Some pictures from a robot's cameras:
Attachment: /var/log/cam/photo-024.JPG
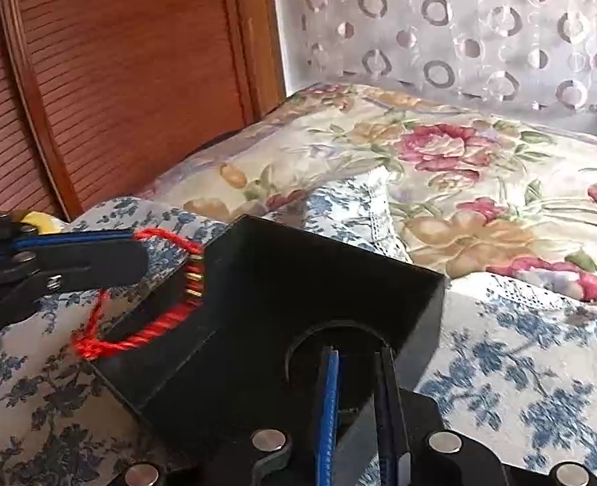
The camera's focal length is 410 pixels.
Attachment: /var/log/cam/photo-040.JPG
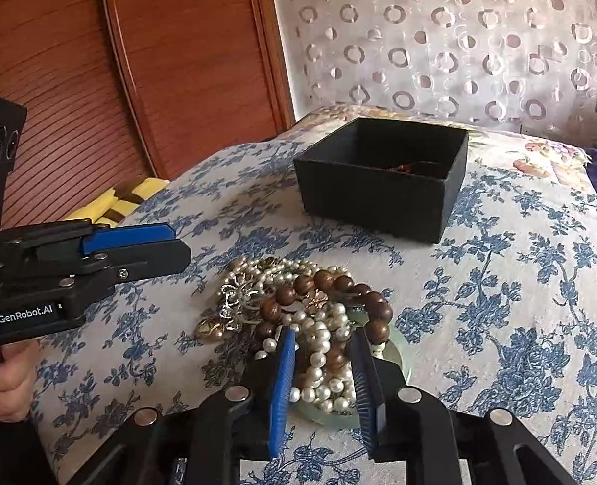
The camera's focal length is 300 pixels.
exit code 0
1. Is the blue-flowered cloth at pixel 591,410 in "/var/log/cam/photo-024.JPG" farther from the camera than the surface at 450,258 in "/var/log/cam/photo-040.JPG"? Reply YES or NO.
NO
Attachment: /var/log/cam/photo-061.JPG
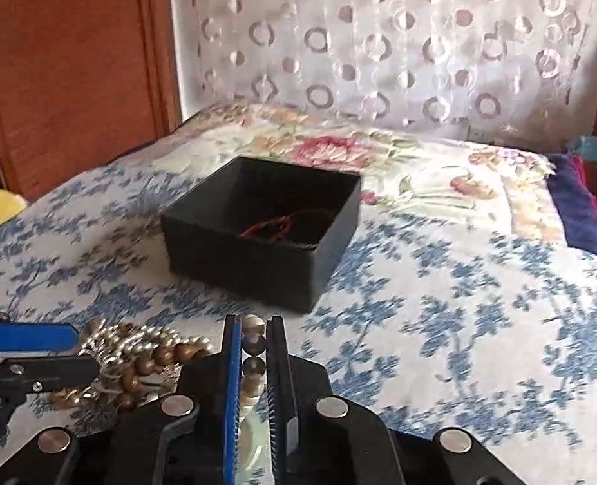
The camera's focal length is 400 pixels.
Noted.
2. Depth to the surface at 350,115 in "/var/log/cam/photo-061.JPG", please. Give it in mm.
2130
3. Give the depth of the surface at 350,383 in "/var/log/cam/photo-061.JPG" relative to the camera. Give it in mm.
237
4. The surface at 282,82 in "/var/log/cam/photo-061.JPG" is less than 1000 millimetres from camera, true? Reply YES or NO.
NO
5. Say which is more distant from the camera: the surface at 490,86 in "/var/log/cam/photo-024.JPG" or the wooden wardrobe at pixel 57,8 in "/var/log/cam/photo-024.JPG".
surface at 490,86 in "/var/log/cam/photo-024.JPG"
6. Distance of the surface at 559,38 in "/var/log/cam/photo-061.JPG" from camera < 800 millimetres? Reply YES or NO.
NO
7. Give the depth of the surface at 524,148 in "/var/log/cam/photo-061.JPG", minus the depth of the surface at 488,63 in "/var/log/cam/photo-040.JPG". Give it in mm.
480
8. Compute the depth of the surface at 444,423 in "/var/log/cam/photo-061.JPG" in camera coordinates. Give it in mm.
208
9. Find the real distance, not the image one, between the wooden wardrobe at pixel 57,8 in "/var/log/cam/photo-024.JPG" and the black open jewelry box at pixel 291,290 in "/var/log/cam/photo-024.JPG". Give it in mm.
894
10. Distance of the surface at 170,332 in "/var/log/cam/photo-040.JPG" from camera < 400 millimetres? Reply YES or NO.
YES
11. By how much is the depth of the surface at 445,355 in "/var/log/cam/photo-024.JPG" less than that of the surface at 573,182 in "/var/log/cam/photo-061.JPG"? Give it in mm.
871
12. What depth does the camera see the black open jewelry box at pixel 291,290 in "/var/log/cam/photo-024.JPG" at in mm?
243
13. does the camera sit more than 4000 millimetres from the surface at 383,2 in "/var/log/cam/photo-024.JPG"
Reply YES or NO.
NO
